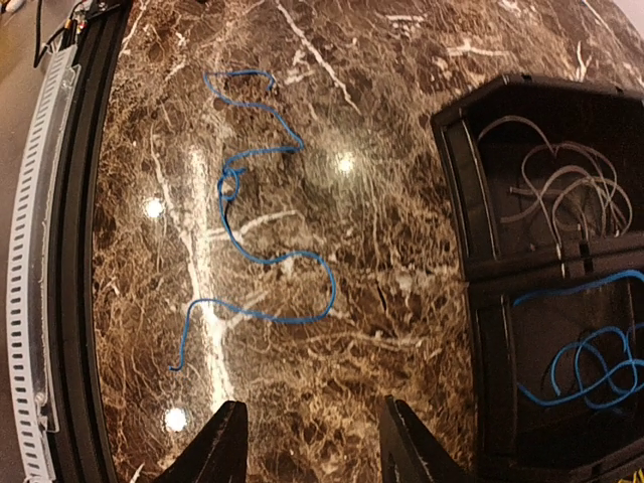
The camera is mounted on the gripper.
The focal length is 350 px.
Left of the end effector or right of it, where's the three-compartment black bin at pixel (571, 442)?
right

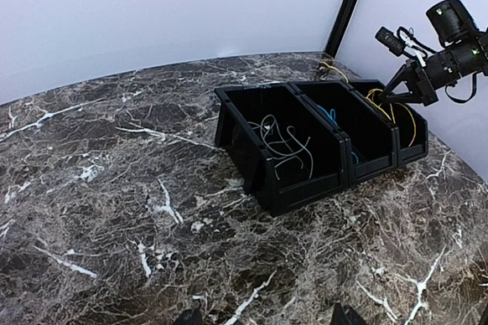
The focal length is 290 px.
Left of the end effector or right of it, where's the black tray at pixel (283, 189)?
right

